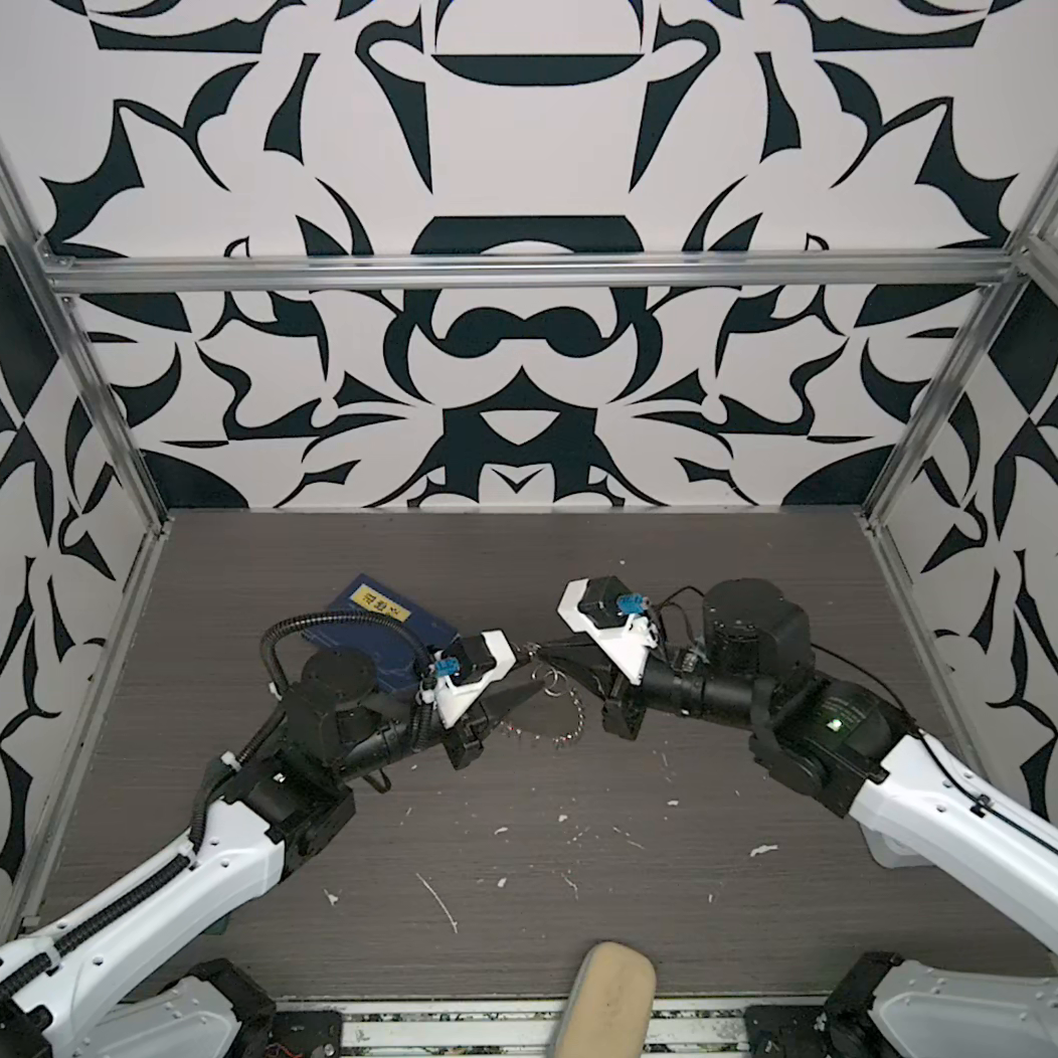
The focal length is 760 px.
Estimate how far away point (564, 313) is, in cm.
100.9
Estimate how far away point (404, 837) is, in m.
0.904
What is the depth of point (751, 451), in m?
1.194
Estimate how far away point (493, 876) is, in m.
0.866
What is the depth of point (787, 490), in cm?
125.0
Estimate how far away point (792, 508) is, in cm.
126.8
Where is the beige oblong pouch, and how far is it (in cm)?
(612, 990), 75.3 cm
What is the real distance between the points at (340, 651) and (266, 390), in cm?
65.3
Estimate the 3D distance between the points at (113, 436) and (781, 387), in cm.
98.1
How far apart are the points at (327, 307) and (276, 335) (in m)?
0.087
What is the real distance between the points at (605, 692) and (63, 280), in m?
0.838
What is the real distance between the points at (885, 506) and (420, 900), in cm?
95.5
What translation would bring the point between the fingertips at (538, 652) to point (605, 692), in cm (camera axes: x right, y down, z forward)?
5.4, 3.1, -4.1
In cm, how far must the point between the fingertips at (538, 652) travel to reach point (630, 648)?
9.8
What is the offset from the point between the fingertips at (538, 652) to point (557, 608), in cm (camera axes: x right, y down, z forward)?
0.8, -4.1, -9.8
